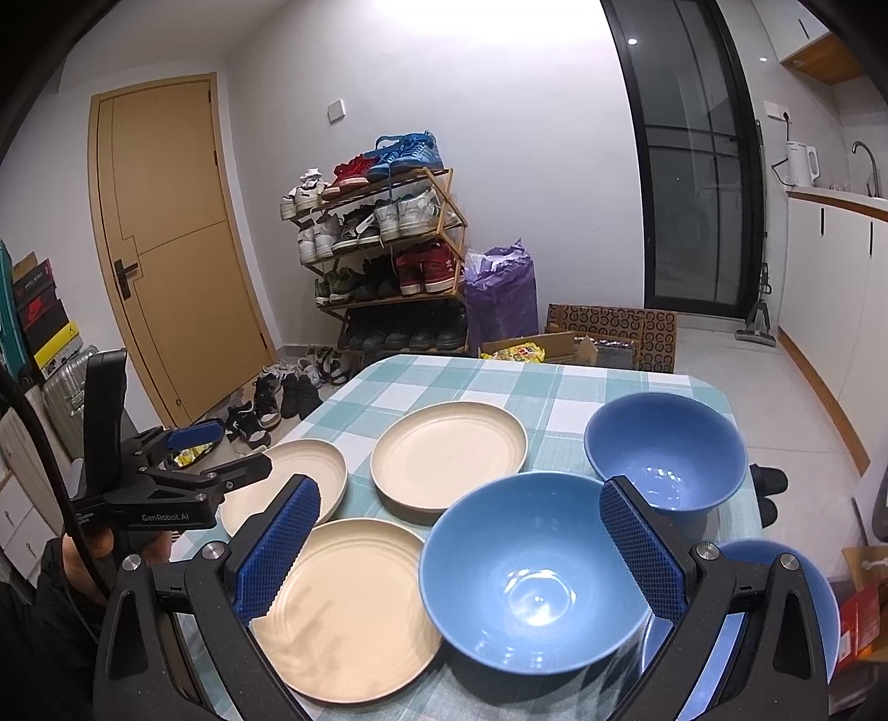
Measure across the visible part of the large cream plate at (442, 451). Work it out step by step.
Real span ≈ 19.8 cm
Opposite edges: (378, 487), (513, 416)
Span in the image = √((513 - 378)² + (487 - 416)²) = 153 px
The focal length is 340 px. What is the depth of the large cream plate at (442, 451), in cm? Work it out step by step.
Depth = focal length · real span / span in the image = 340 · 19.8 / 153 = 44.0 cm
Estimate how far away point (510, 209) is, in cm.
112.1
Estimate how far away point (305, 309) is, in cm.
188.7
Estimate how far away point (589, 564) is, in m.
0.25
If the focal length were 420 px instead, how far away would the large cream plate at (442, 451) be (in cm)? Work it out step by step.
Depth = focal length · real span / span in the image = 420 · 19.8 / 153 = 54.4 cm
